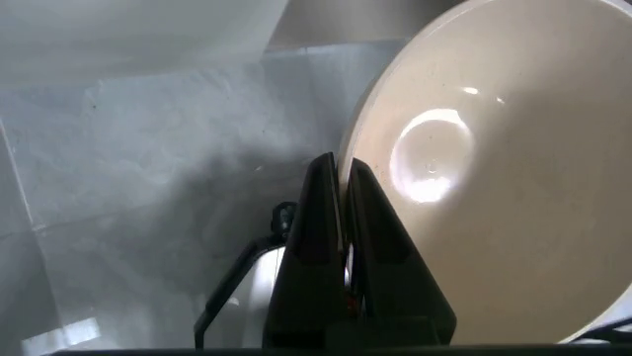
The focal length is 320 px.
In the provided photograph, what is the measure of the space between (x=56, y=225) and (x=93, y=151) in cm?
15.9

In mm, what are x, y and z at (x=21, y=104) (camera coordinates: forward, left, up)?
(540, 495, 131)

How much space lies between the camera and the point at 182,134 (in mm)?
633

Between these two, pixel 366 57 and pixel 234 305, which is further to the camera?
pixel 366 57

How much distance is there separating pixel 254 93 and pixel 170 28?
361mm

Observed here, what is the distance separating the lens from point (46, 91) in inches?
21.76

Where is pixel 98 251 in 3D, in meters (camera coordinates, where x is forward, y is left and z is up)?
(0.634, 0.428, -0.140)

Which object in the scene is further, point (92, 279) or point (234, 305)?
point (92, 279)

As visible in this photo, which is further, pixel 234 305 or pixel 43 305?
pixel 43 305

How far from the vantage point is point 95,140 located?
1.937 feet

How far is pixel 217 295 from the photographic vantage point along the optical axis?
500 mm

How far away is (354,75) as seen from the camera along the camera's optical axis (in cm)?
69.3

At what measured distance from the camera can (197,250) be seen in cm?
68.8

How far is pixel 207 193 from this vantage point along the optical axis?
0.669m

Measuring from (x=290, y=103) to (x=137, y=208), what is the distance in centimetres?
37.5

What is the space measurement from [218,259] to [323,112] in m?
0.394

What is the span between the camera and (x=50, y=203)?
589 mm

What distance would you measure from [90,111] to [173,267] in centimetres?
34.5

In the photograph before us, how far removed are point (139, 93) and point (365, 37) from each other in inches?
16.84

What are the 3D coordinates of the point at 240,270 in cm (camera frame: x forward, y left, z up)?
(48.2, 10.9, -13.4)

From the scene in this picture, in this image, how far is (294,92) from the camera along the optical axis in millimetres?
672
